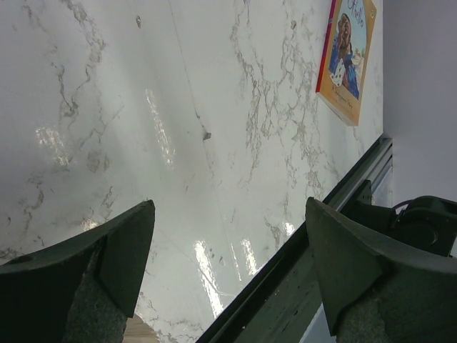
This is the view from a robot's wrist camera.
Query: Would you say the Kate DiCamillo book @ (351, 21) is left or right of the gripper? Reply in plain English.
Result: The Kate DiCamillo book @ (351, 21) is positioned to the gripper's right.
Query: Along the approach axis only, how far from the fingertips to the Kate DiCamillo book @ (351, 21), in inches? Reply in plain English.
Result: The gripper's remaining advance to be level with the Kate DiCamillo book @ (351, 21) is 13.2in.
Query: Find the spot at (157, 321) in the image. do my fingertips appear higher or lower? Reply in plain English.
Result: The fingertips are higher in the image.
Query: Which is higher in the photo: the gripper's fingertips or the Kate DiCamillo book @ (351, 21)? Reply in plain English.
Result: In the photo, the Kate DiCamillo book @ (351, 21) appears higher than the gripper's fingertips.
